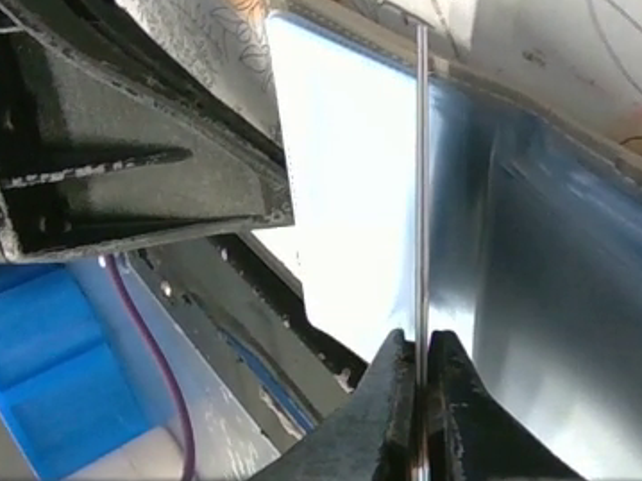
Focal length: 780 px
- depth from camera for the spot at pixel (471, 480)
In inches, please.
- 3.0 inches
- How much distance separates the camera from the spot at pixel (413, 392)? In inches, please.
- 4.5 inches
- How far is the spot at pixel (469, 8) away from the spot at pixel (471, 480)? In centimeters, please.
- 9.1 centimeters
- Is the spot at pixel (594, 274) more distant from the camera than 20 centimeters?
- no
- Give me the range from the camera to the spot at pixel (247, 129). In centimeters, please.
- 22.2 centimeters
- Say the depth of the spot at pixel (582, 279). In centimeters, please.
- 12.7 centimeters
